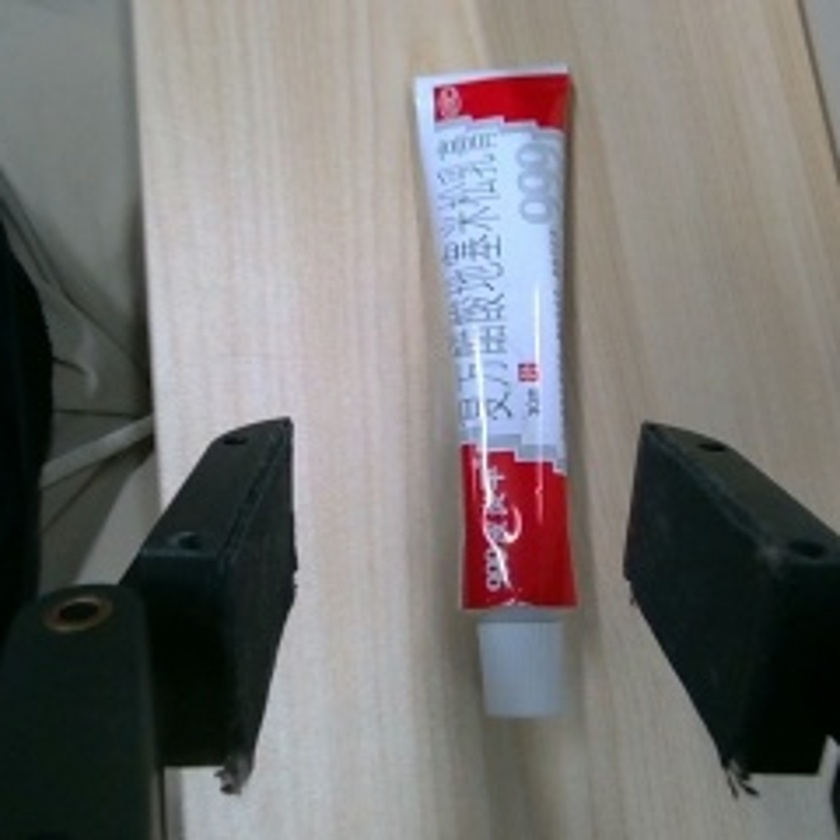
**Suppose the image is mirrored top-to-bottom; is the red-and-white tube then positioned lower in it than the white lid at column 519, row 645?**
Yes.

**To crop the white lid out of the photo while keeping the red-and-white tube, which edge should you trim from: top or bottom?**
Bottom.

